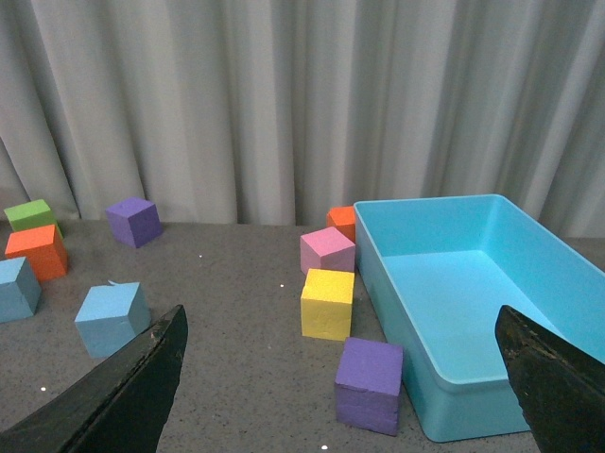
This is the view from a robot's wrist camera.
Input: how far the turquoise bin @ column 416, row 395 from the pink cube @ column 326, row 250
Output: 8.5 in
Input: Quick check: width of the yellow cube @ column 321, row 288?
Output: 2.3 in
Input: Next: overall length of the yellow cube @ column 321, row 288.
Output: 3.2 in
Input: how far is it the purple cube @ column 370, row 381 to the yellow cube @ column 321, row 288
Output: 5.1 in
